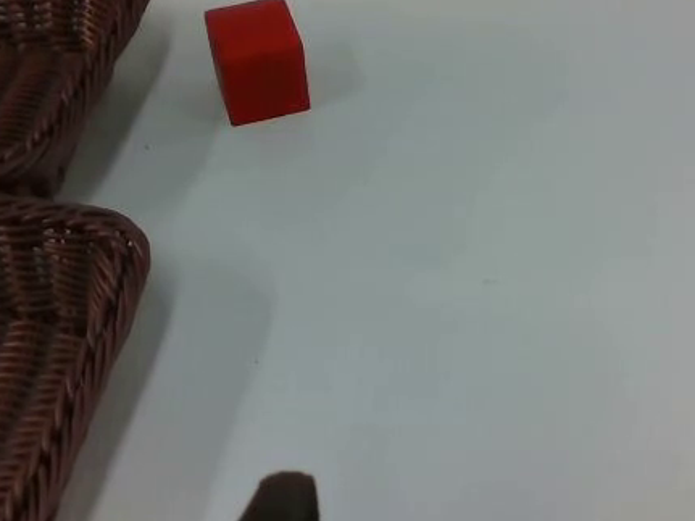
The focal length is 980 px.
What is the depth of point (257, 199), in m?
0.54
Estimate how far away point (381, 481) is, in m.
0.43
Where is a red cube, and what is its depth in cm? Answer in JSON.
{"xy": [257, 58], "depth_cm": 55.0}
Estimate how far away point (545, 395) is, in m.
0.45
